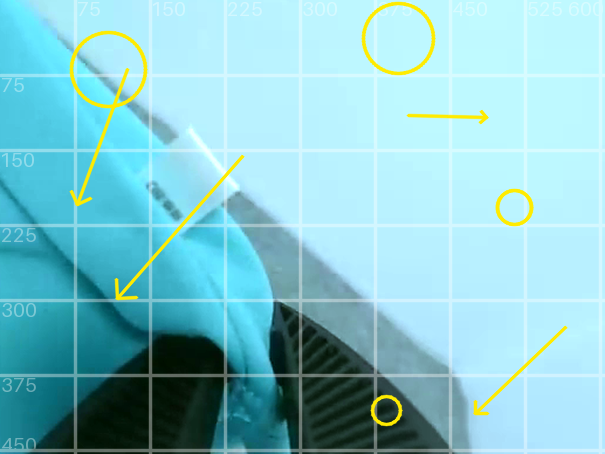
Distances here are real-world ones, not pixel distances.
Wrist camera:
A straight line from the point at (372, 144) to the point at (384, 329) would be 17.7 cm long.
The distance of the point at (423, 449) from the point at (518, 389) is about 50.1 cm.
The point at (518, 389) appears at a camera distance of 52.9 cm.
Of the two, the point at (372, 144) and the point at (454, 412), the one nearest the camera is the point at (372, 144).
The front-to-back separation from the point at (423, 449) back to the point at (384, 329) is 41.7 cm.
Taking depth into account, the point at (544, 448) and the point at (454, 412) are 8.4 cm apart.
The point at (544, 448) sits 48.2 cm from the camera.
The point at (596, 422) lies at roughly 46.8 cm from the camera.
